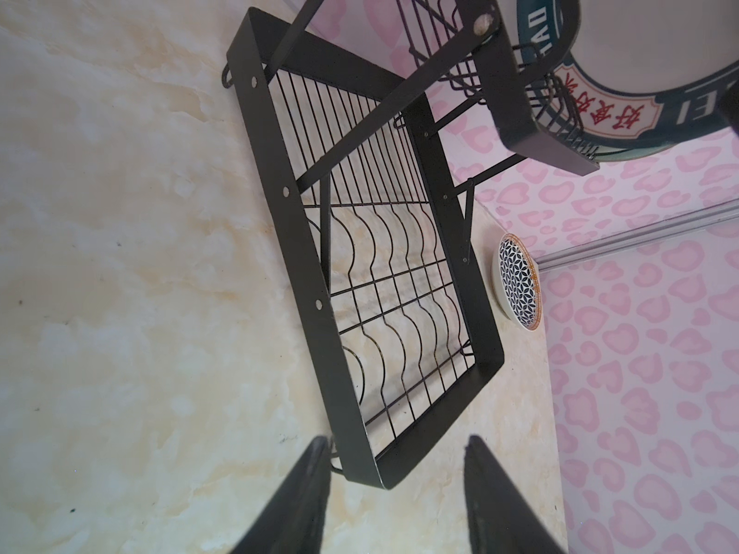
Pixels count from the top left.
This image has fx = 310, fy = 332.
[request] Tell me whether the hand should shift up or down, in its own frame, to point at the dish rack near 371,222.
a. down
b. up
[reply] a
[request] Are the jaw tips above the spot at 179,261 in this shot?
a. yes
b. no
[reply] b
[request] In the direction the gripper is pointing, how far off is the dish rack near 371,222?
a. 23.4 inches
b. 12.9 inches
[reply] b
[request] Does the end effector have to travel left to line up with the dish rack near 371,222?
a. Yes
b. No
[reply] a
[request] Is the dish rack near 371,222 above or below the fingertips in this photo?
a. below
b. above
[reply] b
